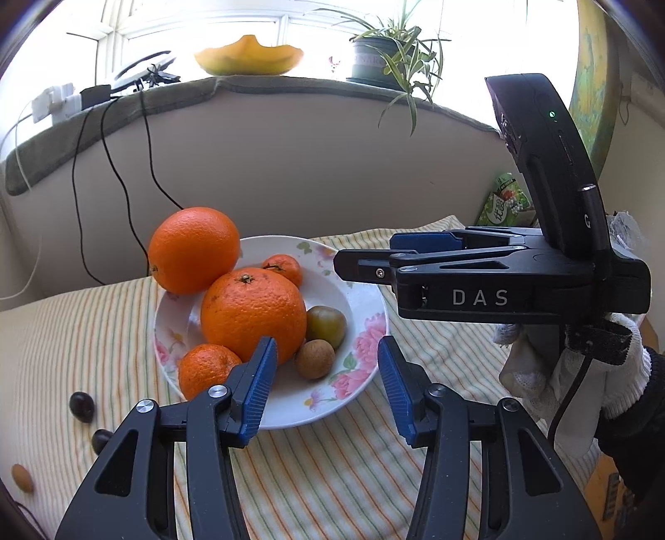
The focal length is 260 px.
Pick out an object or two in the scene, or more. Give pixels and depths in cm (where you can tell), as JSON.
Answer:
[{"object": "striped cloth", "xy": [333, 465], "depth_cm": 13.0}, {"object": "flowered plate", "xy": [366, 299], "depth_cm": 20.3}, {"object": "large orange", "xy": [254, 314], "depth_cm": 14.0}, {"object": "small tan fruit", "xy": [22, 478]}, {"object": "greenish fruit", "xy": [326, 327], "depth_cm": 17.6}]

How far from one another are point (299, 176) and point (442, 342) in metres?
0.329

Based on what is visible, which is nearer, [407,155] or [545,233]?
[545,233]

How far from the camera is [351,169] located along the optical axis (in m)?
0.427

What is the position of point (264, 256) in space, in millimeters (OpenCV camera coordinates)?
(-60, -20, 237)

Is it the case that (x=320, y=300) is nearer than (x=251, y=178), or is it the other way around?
(x=320, y=300)

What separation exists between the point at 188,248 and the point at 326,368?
12.0 centimetres

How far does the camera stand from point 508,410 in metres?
0.055

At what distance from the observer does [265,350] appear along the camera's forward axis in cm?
10.2

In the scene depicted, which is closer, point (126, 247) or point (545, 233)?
point (545, 233)

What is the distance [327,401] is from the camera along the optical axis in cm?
13.7

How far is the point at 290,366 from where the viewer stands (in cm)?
17.1

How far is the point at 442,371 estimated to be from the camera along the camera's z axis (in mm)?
187

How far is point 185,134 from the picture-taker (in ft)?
0.894

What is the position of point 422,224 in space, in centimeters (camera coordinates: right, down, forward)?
(23.8, -13.2, 60.3)

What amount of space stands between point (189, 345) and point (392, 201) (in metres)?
0.478

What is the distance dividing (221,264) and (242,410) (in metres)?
0.121

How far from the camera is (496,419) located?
55 millimetres
